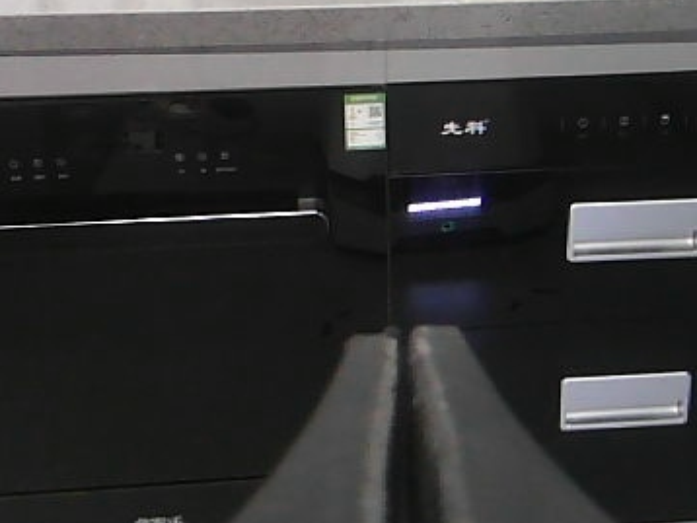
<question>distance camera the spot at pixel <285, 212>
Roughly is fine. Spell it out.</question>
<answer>forty-two inches</answer>
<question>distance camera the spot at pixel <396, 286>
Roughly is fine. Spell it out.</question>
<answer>forty-five inches</answer>
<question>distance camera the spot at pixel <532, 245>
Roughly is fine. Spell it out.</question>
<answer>forty-four inches</answer>
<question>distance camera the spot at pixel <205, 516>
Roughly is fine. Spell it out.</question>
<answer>fifty inches</answer>
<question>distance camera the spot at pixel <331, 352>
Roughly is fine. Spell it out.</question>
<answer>forty-six inches</answer>
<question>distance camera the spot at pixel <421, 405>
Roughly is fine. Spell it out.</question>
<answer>four inches</answer>
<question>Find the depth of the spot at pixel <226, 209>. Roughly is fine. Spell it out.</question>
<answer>forty-three inches</answer>
